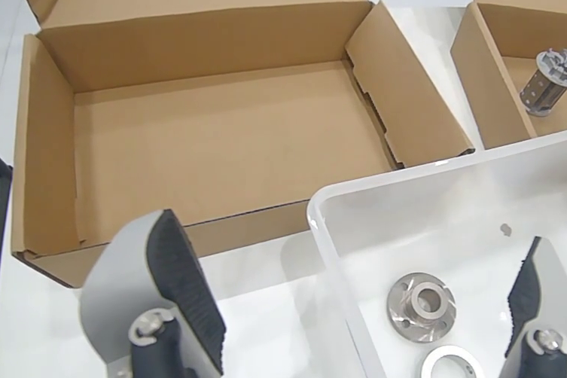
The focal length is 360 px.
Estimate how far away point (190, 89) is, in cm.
37.5
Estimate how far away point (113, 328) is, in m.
0.085
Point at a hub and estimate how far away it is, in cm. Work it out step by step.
Location: (419, 305)
Edges: (395, 282), (446, 333)
Apparent size = √((446 - 395)² + (333 - 282)²) = 72 px
Actual size ≈ 5.7 cm
Distance from the camera = focal length · actual size / apparent size = 360 · 5.7 / 72 = 28.5 cm
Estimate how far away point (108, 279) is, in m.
0.084
